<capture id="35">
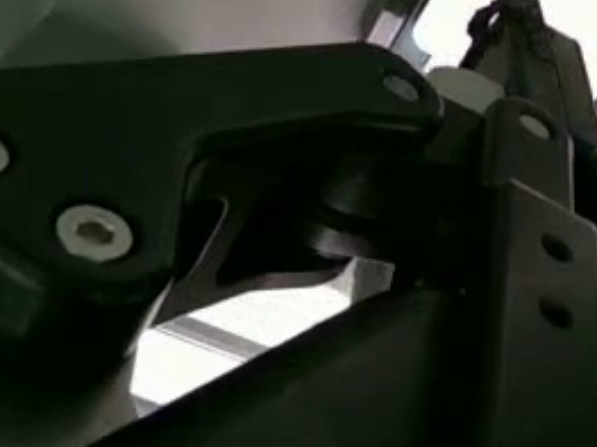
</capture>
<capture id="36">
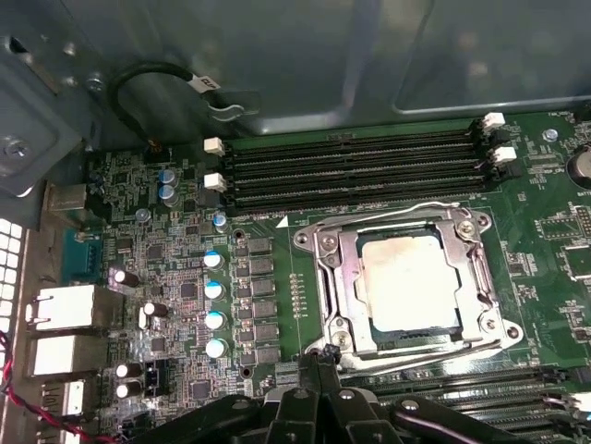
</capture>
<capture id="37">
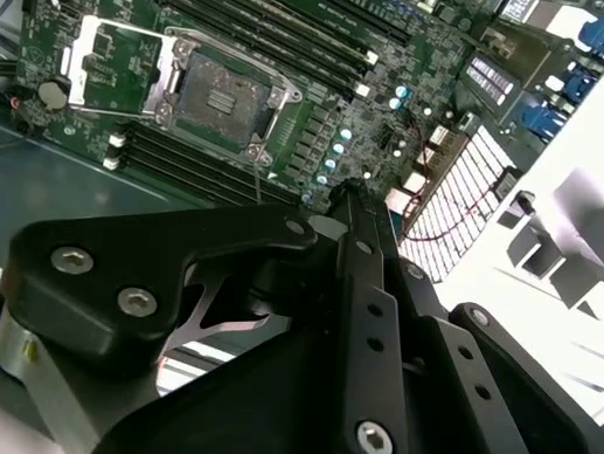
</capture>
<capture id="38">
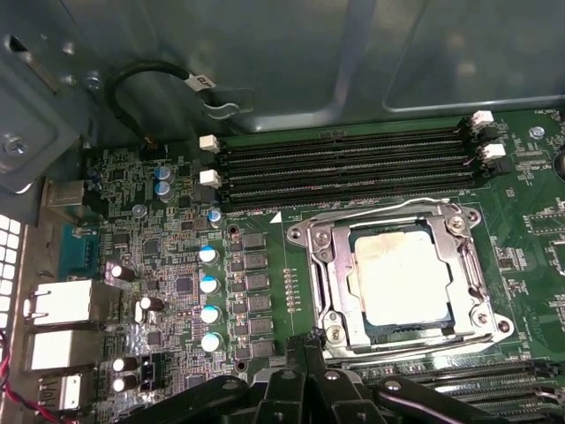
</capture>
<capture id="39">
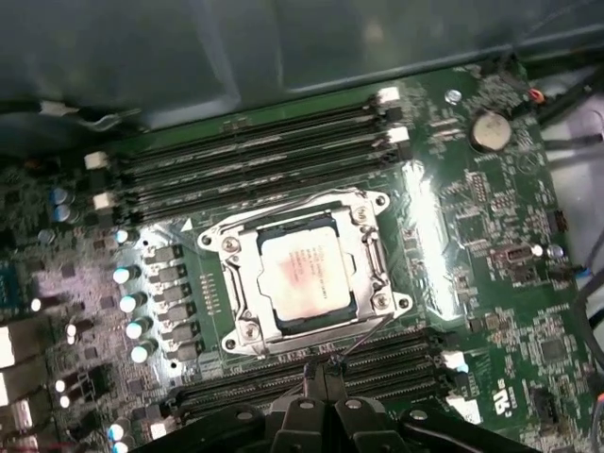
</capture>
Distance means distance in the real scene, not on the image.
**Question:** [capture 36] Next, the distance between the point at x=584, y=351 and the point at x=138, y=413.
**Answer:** Approximately 208 millimetres

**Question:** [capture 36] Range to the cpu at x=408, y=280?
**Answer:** Approximately 174 millimetres

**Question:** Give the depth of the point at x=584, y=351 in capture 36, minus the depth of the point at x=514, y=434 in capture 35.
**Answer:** 102 millimetres

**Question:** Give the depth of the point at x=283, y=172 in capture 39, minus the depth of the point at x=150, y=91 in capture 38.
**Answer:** 37 millimetres

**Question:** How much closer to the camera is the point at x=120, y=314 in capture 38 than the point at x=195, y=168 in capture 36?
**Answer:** 31 millimetres

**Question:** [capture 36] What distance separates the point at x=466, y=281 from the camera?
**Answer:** Approximately 175 millimetres

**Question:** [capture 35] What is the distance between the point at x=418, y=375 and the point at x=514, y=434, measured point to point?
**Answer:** Approximately 14 millimetres

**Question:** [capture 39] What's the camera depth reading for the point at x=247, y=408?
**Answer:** Approximately 105 millimetres

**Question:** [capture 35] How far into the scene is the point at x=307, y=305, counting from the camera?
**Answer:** Approximately 269 millimetres

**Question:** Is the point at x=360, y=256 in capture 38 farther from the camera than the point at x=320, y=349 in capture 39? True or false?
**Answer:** False

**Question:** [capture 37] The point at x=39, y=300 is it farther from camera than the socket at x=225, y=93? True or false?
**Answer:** False

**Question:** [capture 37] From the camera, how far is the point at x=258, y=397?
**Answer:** Approximately 71 millimetres

